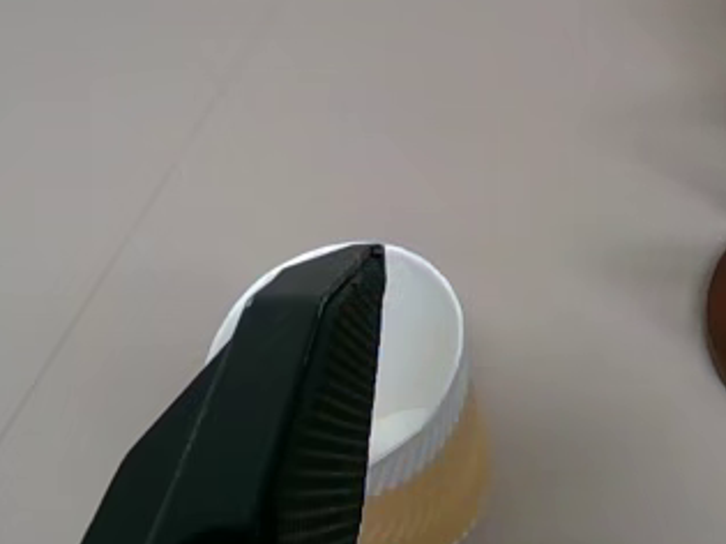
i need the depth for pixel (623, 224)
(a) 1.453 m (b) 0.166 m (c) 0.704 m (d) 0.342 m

(d)

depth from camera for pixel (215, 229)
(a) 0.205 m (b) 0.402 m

(b)

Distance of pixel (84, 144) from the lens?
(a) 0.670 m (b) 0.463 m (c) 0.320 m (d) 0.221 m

(b)

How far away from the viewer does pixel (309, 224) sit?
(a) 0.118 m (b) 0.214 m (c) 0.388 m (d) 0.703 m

(c)

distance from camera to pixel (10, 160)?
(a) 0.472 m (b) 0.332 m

(a)

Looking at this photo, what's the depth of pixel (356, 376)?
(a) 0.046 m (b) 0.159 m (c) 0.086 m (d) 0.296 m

(c)

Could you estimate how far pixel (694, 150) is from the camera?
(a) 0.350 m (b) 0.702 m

(a)

